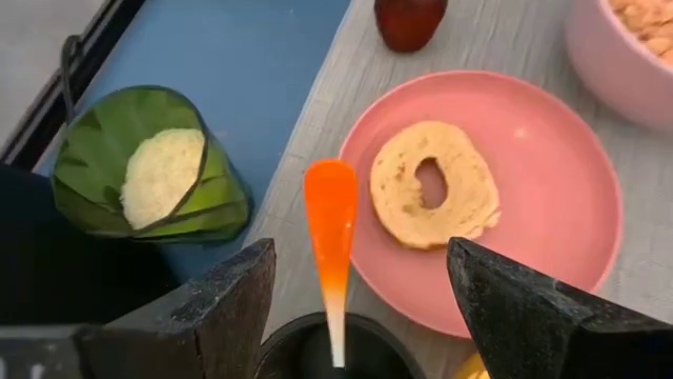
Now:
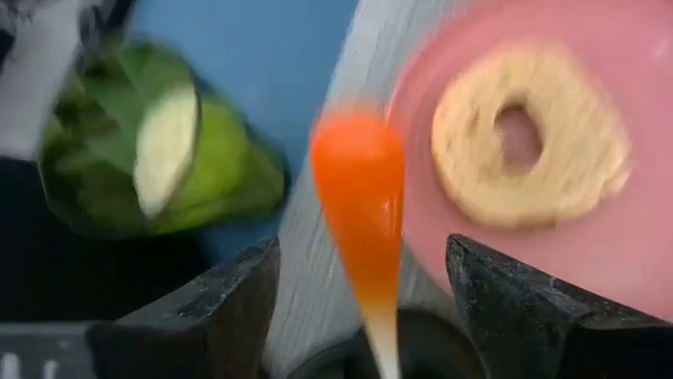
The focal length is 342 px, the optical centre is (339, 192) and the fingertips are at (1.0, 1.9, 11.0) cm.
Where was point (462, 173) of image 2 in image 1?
[391, 209]
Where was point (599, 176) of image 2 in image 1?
[483, 213]
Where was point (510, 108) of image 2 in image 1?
[426, 162]
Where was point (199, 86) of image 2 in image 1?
[200, 121]
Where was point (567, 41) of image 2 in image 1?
[464, 120]
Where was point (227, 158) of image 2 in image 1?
[216, 180]
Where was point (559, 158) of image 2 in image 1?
[458, 200]
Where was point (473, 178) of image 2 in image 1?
[399, 213]
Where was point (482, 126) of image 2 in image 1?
[406, 174]
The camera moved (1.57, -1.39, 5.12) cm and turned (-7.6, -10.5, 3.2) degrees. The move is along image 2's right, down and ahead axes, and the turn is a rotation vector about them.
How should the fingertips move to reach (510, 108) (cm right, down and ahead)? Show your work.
Same point in image 1: (426, 162)
Lens distortion: small
Without the rotation = (426, 162) rotated by (7.6, 10.5, -3.2) degrees = (496, 105)
Shift in x = 496 - 510 = -14 px
Pixels from centre = 496 - 339 = 157 px
Depth = (focal length × move right - pixels from centre × move ahead) / shift = (342 × 1.57 - 157 × 5.12) / (-14) = (536.94 - 803.84) / (-14) = -266.9 / (-14) = 19.1 cm
Right of the camera ≈ 9.7 cm
Down from the camera ≈ -4.7 cm
From the fingertips = (right, down, depth) - fingertips = (9.7, -4.7, 19.1) - (1.0, 1.9, 11.0) = (8.7, -6.6, 8.1) cm
Between the fingers? no
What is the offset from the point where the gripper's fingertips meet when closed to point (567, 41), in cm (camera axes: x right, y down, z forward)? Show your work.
Same point in image 1: (464, 120)
Lens distortion: small
Without the rotation = (464, 120) rotated by (7.6, 10.5, -3.2) degrees = (542, 52)
Shift in x = 542 - 567 = -25 px
Pixels from centre = 542 - 339 = 203 px
Depth = (focal length × move right - pixels from centre × move ahead) / shift = (342 × 1.57 - 203 × 5.12) / (-25) = (536.94 - 1039.36) / (-25) = -502.42 / (-25) = 20.1 cm
Right of the camera ≈ 13.6 cm
Down from the camera ≈ -9.0 cm
From the fingertips = (right, down, depth) - fingertips = (13.6, -9.0, 20.1) - (1.0, 1.9, 11.0) = (12.6, -10.9, 9.1) cm
Between the fingers? no
